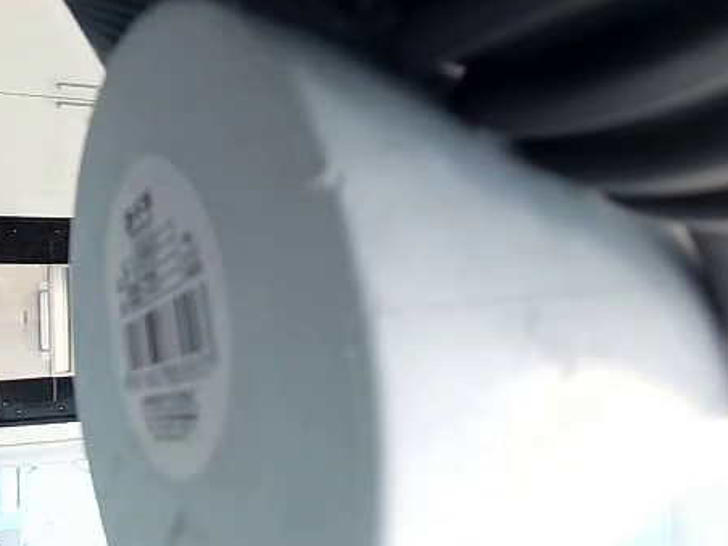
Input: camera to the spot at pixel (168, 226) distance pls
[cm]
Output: Around 7.0 cm.
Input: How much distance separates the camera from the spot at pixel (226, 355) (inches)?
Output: 2.5 in from the camera.
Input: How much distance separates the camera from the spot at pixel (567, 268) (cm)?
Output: Its depth is about 6.0 cm.
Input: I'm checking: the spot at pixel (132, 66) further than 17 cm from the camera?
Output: Nope
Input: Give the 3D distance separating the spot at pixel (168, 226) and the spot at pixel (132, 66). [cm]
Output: That's roughly 2.6 cm.
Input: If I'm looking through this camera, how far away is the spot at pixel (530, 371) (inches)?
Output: Depth: 2.3 in.
